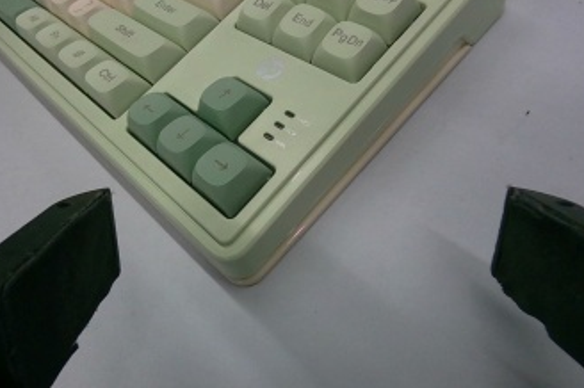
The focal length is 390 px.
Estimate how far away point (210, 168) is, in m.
0.11
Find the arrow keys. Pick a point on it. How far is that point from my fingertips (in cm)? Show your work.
Where the fingertips would meet: at (298, 196), depth ≈ 11.2 cm
Arrow keys: at (198, 136), depth ≈ 11.7 cm
Ahead = object depth − fingertip depth = 11.7 − 11.2 = 0.5 cm
Right of the fingertips ≈ -3.0 cm
Down from the fingertips ≈ -1.8 cm
Total distance = √(ahead² + right² + down²) = √(0.5² + (-3.0)² + (-1.8)²) = 3.5 cm
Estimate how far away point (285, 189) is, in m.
0.11
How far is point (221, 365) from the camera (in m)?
0.11
